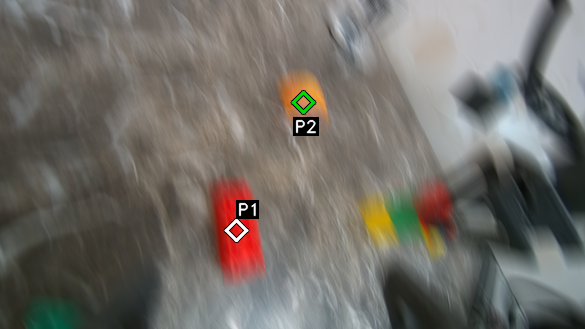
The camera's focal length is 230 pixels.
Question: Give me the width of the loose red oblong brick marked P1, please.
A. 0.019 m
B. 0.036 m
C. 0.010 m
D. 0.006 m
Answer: B

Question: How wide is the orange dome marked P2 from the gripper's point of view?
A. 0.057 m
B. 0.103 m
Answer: A

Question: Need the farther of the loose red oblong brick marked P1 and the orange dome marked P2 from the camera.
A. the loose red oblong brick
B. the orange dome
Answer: B

